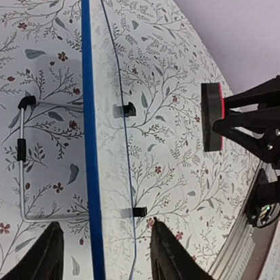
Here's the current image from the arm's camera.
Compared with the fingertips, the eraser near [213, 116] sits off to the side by 9.5 cm right.
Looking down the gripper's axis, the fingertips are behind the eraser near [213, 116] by 11.0 cm.
